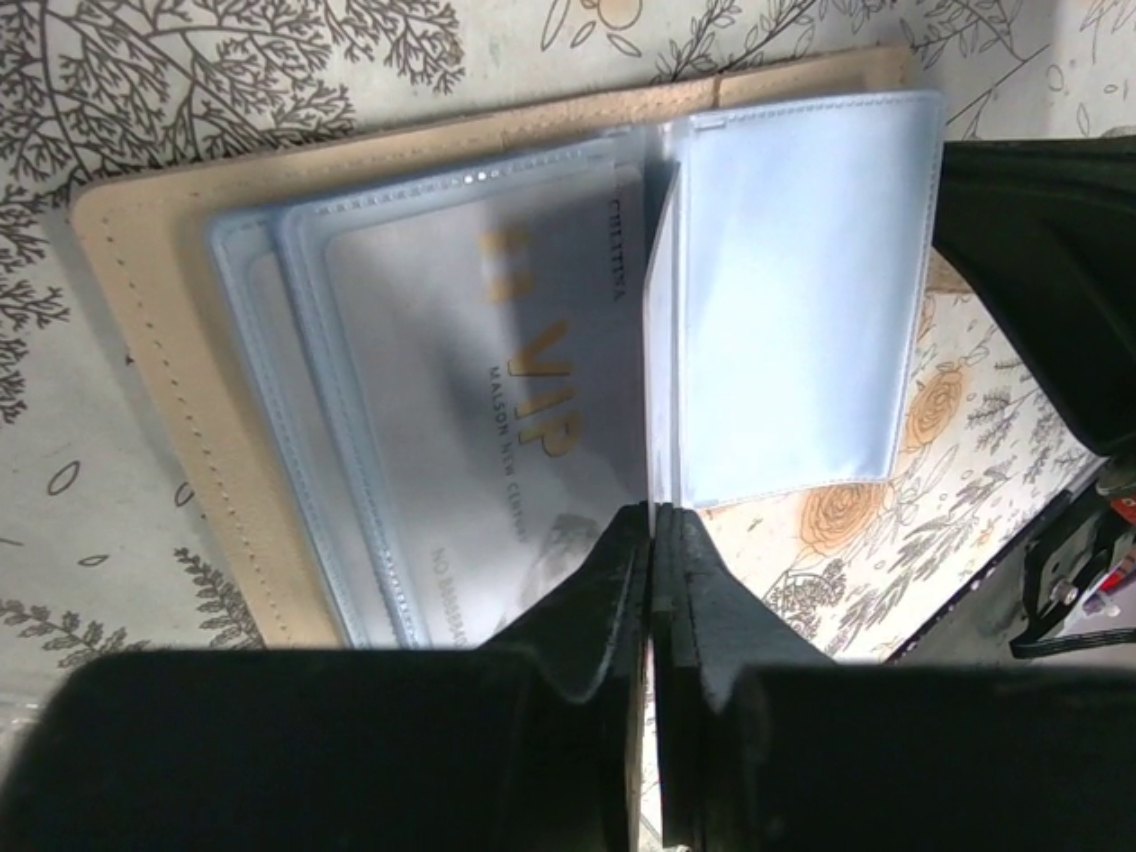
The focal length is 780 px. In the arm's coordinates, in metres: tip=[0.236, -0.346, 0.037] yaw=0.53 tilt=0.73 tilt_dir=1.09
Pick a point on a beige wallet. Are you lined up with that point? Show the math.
Beige wallet: at (141, 217)
Going straight down, the gripper lands at: (590, 471)
Offset right in the picture ≈ -0.066 m
Offset up in the picture ≈ 0.064 m
Picture right, in the arm's axes = (cos(yaw), sin(yaw)) = (cos(0.53), sin(0.53)) = (0.863, 0.506)
Picture up, in the arm's axes = (-sin(yaw), cos(yaw)) = (-0.506, 0.863)
Move = offset right × picture right + offset up × picture up = -0.066 × (0.863, 0.506) + 0.064 × (-0.506, 0.863) = (-0.089, 0.022) m
Target = tip + move = (0.236, -0.346) + (-0.089, 0.022) = (0.147, -0.324) m
Distance to move = √((-0.089)² + 0.022²) = 0.092 m
Lined up (within 0.02 m)? 0.092 ≥ 0.02, so no
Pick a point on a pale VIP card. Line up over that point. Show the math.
Pale VIP card: at (486, 289)
Going straight down, the gripper lands at: (590, 471)
Offset right in the picture ≈ -0.019 m
Offset up in the picture ≈ 0.044 m
Picture right, in the arm's axes = (cos(yaw), sin(yaw)) = (cos(0.53), sin(0.53)) = (0.863, 0.506)
Picture up, in the arm's axes = (-sin(yaw), cos(yaw)) = (-0.506, 0.863)
Move = offset right × picture right + offset up × picture up = -0.019 × (0.863, 0.506) + 0.044 × (-0.506, 0.863) = (-0.039, 0.028) m
Target = tip + move = (0.236, -0.346) + (-0.039, 0.028) = (0.197, -0.318) m
Distance to move = √((-0.039)² + 0.028²) = 0.048 m
Lined up to begin with (within 0.02 m)? 0.048 ≥ 0.02, so no
